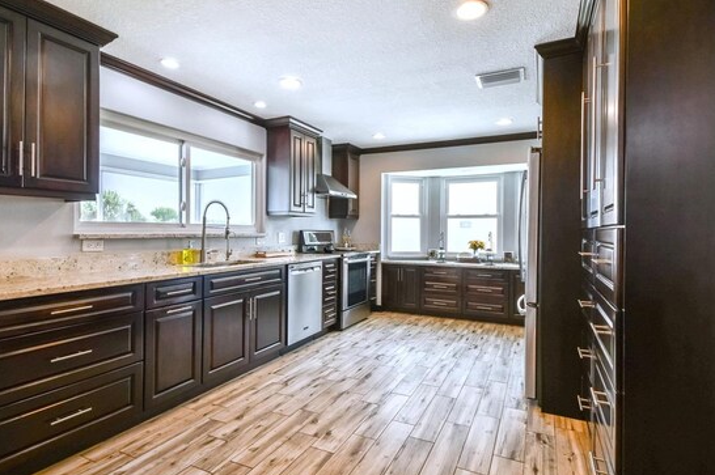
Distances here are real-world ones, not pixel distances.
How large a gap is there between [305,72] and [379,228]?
309 cm

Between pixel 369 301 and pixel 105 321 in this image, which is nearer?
pixel 105 321

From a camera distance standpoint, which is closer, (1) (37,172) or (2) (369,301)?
(1) (37,172)

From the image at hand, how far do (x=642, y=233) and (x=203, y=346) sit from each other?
271 centimetres

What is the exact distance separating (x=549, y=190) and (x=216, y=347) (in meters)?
2.65

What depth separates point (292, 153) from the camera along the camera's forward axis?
4239 mm

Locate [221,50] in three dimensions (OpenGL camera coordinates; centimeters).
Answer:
(-94, 131, -256)

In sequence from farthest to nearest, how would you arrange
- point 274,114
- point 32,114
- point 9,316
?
1. point 274,114
2. point 32,114
3. point 9,316

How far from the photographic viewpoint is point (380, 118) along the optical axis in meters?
4.14

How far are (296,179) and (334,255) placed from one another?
997mm

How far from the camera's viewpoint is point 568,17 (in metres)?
2.05

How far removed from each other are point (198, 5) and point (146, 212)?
175 centimetres

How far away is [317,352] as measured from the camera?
3.73 meters

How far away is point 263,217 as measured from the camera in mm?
4245

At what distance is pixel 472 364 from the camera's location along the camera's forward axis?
3.36m

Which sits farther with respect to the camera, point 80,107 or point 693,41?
point 80,107

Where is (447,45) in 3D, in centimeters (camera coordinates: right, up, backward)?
(61, 130, -242)

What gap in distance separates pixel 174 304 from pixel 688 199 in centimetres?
274

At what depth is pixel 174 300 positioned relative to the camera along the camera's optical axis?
8.33 feet

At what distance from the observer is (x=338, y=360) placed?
138 inches

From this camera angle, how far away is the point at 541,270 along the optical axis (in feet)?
7.97

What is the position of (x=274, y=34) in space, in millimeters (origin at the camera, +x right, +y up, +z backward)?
(-528, 1297, -2327)

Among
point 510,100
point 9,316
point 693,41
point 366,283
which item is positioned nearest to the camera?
point 693,41
